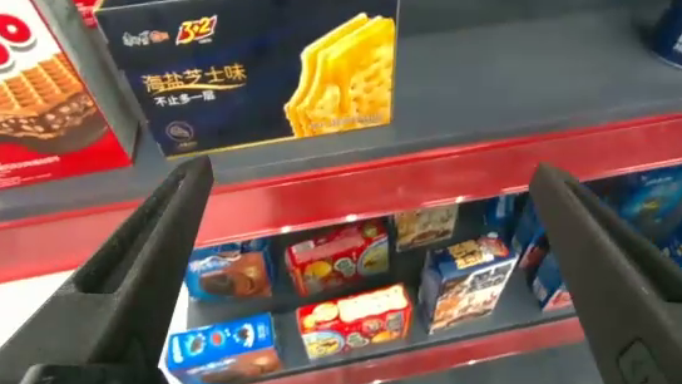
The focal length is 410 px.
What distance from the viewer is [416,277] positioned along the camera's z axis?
634 mm

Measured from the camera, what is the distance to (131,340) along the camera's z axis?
0.079 m

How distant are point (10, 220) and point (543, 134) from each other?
0.350 metres

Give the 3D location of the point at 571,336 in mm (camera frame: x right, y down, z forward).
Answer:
(347, 219, 612)

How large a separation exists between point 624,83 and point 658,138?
48mm

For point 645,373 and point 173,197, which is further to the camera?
point 173,197

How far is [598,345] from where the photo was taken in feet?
0.305

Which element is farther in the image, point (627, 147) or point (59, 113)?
point (627, 147)

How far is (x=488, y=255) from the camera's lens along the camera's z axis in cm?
49.4

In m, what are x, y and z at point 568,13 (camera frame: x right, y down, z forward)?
(0.218, -0.171, 0.391)

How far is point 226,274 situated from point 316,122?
396 mm

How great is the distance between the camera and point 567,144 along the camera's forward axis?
284 mm

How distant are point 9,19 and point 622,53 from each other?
0.418 m

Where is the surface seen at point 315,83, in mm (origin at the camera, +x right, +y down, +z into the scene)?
(-15, -66, 250)

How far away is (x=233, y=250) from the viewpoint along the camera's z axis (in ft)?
1.883

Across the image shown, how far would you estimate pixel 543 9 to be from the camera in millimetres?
397

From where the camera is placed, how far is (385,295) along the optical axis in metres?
0.530

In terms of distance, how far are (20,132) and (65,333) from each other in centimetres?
22.2

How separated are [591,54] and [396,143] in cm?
19.9

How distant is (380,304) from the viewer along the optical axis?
0.522 meters

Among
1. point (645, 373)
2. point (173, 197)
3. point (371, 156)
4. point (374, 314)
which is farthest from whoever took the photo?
point (374, 314)

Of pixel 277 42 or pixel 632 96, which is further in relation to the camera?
pixel 632 96

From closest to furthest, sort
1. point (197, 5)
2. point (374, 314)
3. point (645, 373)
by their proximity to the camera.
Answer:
point (645, 373) < point (197, 5) < point (374, 314)
